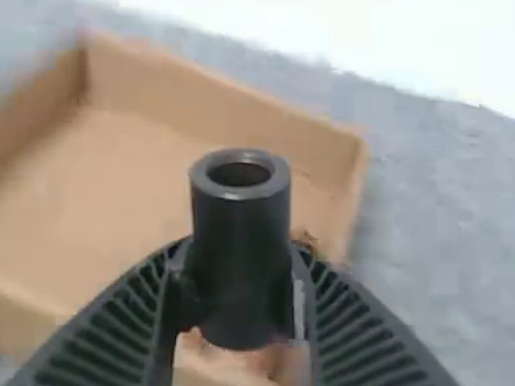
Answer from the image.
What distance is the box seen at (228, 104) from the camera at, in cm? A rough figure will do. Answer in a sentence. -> Looking through the camera, the box seen at (228, 104) is about 30 cm away.
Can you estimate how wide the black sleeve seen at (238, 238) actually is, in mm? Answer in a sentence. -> The true width of the black sleeve seen at (238, 238) is 19 mm.
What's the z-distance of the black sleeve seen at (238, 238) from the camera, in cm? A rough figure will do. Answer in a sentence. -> In this image, the depth of the black sleeve seen at (238, 238) is roughly 10 cm.
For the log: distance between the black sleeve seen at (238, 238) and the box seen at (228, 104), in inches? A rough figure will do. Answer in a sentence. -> The direct distance between the black sleeve seen at (238, 238) and the box seen at (228, 104) works out to 8 in.
